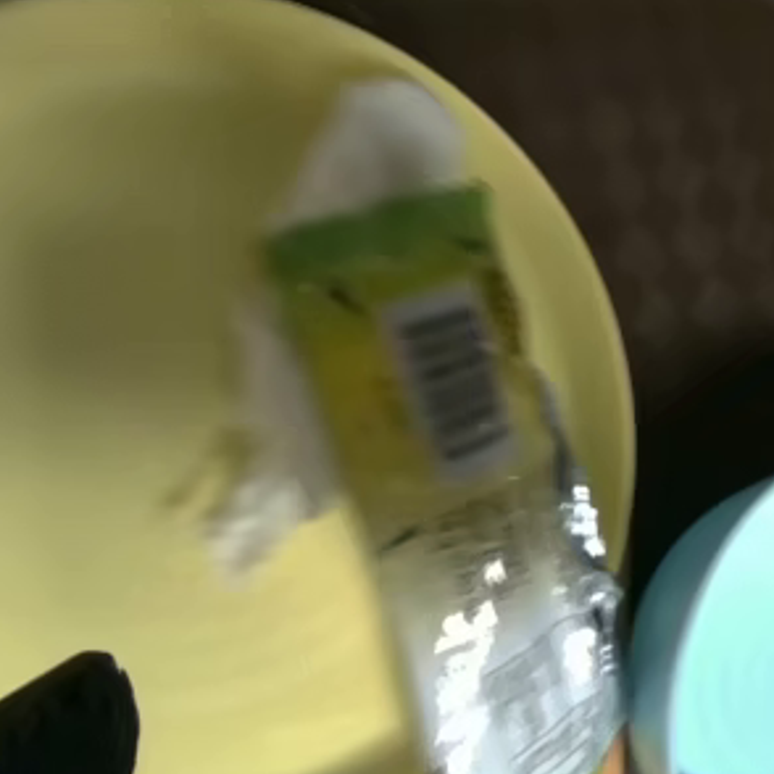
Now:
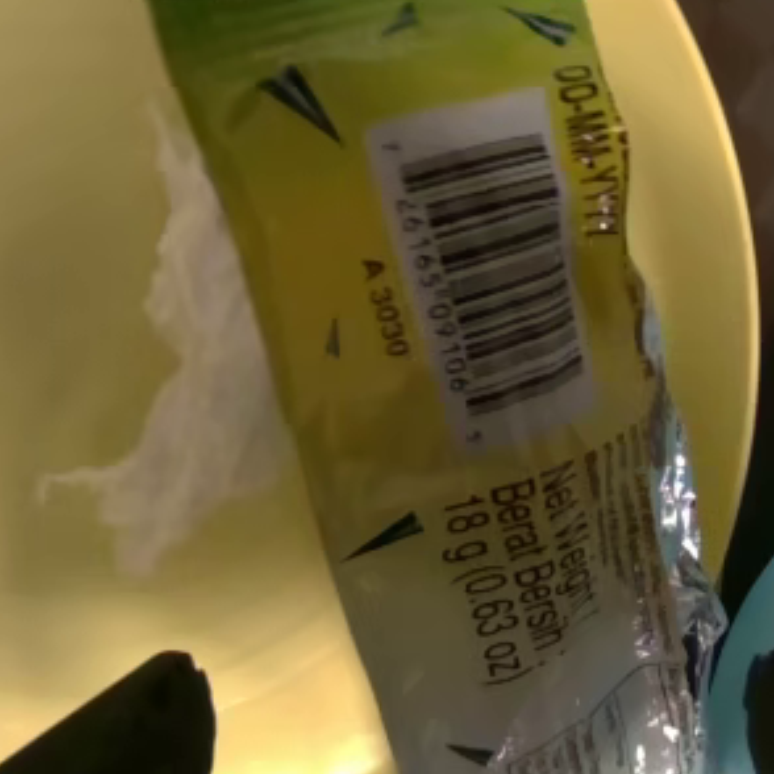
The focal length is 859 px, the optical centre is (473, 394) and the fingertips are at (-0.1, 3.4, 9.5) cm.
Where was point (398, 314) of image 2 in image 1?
[401, 408]
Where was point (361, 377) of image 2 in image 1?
[383, 445]
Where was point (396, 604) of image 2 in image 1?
[409, 576]
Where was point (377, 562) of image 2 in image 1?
[398, 552]
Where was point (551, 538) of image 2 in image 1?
[497, 533]
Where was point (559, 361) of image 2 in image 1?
[494, 430]
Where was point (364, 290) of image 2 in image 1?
[381, 396]
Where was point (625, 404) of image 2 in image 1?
[534, 453]
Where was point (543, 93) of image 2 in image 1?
[471, 280]
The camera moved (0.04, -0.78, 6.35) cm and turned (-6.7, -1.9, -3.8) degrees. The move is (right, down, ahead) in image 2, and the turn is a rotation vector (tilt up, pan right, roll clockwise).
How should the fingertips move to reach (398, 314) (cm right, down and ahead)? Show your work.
Match in image 1: (401, 408)
Lens distortion: small
Without the rotation = (401, 408) rotated by (6.7, 1.9, 3.8) degrees = (432, 304)
Disparity in x = 432 - 398 = 34 px
Pixels from centre = 432 - 473 = -41 px
Depth = (focal length * move right - pixels from centre * move ahead) / disparity = (859 * 0.04 - (-41) * 6.35) / 34 = (34.36 - (-260.35)) / 34 = 294.71 / 34 = 8.7 cm
Right of the camera = (x - centre x) * depth / focal length = (398 - 473) * 8.7 / 859 = -0.8 cm
Down from the camera = (y - centre y) * depth / focal length = (314 - 394) * 8.7 / 859 = -0.8 cm
Offset = (right, down, depth) - fingertips = (-0.8, -0.8, 8.7) - (-0.1, 3.4, 9.5) = (-0.7, -4.2, -0.8) cm
Between the fingers? no
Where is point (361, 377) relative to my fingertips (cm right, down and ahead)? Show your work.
Match in image 1: (383, 445)
Lens distortion: small
Without the rotation = (383, 445) rotated by (6.7, 1.9, 3.8) degrees = (412, 339)
Disparity in x = 412 - 361 = 51 px
Pixels from centre = 412 - 473 = -61 px
Depth = (focal length * move right - pixels from centre * move ahead) / disparity = (859 * 0.04 - (-61) * 6.35) / 51 = (34.36 - (-387.35)) / 51 = 421.71 / 51 = 8.3 cm
Right of the camera = (x - centre x) * depth / focal length = (361 - 473) * 8.3 / 859 = -1.1 cm
Down from the camera = (y - centre y) * depth / focal length = (377 - 394) * 8.3 / 859 = -0.2 cm
Offset = (right, down, depth) - fingertips = (-1.1, -0.2, 8.3) - (-0.1, 3.4, 9.5) = (-1.0, -3.6, -1.2) cm
Between the fingers? no
